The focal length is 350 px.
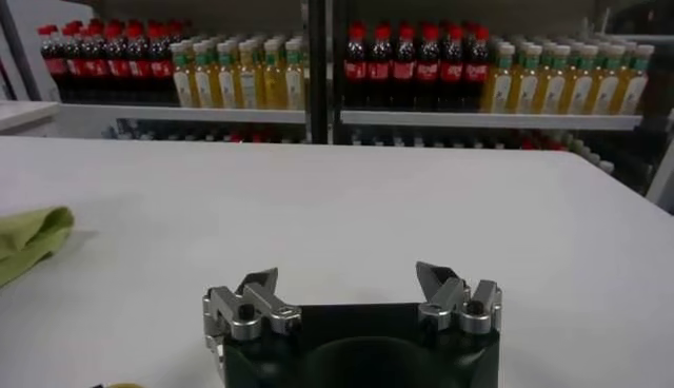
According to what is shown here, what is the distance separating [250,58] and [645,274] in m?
1.040

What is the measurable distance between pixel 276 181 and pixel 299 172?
4.2 cm

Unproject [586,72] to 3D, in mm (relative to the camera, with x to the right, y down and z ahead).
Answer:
(692, -347, 965)

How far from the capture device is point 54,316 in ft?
0.886

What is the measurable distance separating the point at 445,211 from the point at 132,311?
33.4 centimetres

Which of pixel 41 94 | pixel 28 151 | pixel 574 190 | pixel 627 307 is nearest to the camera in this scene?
pixel 627 307

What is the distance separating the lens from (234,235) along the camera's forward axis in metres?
0.367

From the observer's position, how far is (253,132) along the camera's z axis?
123.7 centimetres

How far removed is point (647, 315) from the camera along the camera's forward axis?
10.84 inches

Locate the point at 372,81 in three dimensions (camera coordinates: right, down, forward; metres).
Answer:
(0.095, -0.342, 1.039)

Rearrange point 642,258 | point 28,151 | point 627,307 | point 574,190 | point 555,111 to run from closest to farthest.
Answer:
point 627,307 → point 642,258 → point 574,190 → point 28,151 → point 555,111

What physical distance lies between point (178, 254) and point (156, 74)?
95.4cm

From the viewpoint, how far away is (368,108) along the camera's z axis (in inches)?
42.04

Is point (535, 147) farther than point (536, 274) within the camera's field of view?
Yes

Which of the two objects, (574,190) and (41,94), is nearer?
(574,190)

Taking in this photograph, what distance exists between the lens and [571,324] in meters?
0.267

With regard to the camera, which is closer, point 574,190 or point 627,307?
point 627,307

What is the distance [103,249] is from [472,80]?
991 millimetres

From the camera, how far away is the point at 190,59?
1072 millimetres

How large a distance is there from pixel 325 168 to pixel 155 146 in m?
0.319

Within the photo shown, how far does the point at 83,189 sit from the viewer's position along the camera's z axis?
0.460 metres

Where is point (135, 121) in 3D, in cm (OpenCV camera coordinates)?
(-79.5, -28.5, 132.6)

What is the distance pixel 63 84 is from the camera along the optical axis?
43.95 inches
